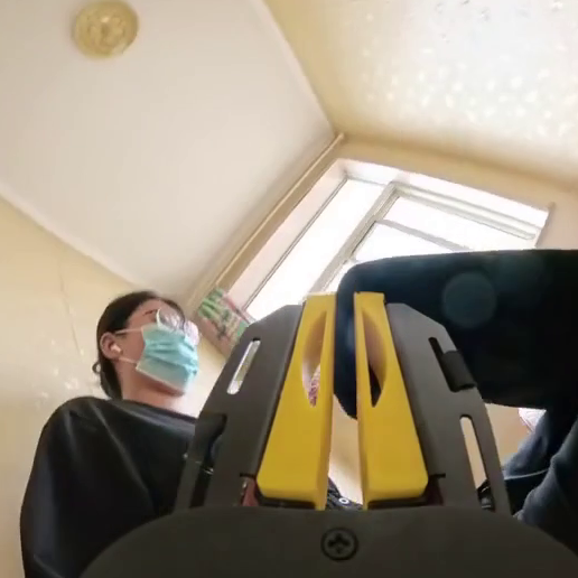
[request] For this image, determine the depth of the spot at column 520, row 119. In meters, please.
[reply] 1.440
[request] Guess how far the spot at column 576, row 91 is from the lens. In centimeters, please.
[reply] 99.5
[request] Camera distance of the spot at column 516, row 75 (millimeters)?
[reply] 1215
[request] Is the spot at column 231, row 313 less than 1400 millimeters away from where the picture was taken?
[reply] nope
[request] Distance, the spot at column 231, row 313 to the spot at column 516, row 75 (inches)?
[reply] 98.2
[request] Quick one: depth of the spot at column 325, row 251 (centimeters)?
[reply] 263.8
